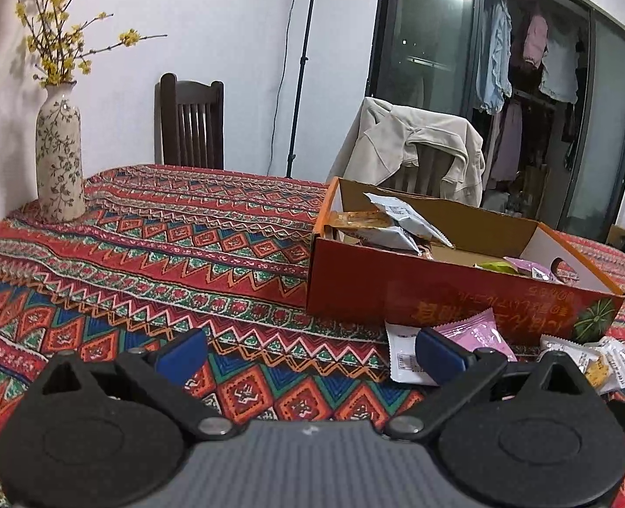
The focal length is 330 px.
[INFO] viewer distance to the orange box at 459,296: 233mm
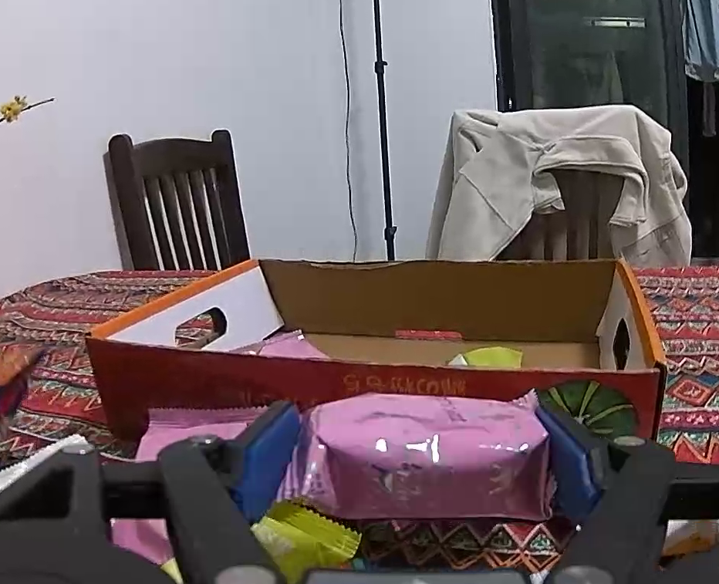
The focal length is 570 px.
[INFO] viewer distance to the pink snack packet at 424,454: 119mm
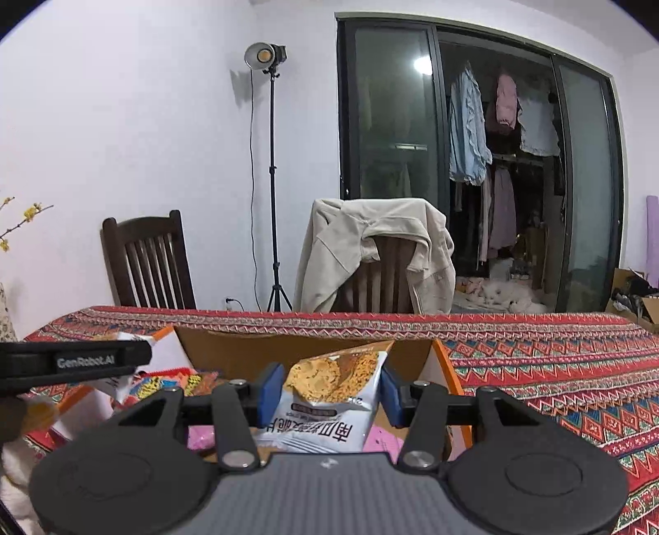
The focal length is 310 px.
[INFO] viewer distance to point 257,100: 1485mm
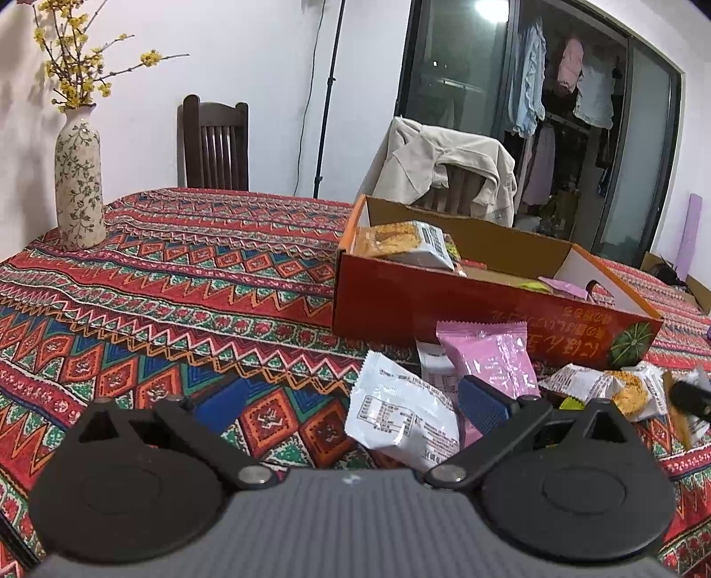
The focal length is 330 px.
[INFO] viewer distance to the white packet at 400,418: 158mm
